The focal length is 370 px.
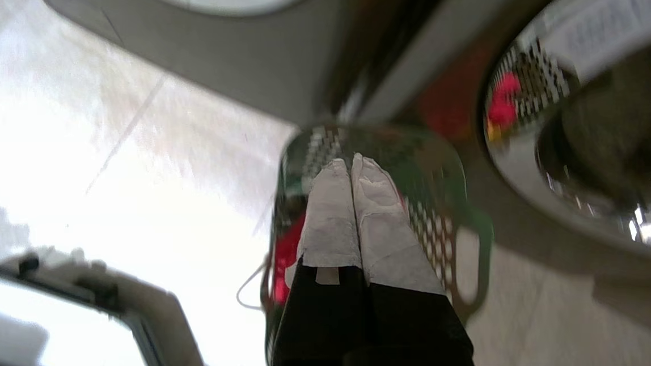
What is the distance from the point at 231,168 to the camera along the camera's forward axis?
77.7cm

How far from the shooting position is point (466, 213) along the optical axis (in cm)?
52.8

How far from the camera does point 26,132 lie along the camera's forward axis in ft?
2.339

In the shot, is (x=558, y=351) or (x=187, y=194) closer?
(x=187, y=194)

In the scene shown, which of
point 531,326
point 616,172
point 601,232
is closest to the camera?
point 616,172

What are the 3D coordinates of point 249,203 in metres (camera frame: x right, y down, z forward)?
(-0.159, 0.041, 0.771)

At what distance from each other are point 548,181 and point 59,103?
876 millimetres

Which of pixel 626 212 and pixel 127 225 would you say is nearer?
pixel 626 212

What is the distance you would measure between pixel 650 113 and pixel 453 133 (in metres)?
0.217

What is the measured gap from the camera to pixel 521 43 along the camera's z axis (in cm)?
33.7

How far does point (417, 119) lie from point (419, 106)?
0.031 metres

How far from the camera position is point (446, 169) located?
57.3 centimetres

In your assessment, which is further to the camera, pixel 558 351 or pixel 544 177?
pixel 558 351

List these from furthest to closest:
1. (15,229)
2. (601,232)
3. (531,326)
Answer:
(531,326) → (15,229) → (601,232)

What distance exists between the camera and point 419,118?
53.5 centimetres

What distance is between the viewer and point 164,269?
0.713 meters

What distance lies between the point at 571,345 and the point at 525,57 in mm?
809

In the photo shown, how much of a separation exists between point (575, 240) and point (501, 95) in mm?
403

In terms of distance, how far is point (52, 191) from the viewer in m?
0.701

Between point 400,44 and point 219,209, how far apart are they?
0.481 meters

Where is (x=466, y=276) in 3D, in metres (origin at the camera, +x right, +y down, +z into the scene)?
(0.192, 0.128, 0.512)

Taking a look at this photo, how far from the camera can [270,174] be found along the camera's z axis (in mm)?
795

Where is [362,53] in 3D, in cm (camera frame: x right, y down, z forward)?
(5.0, -17.9, 51.2)
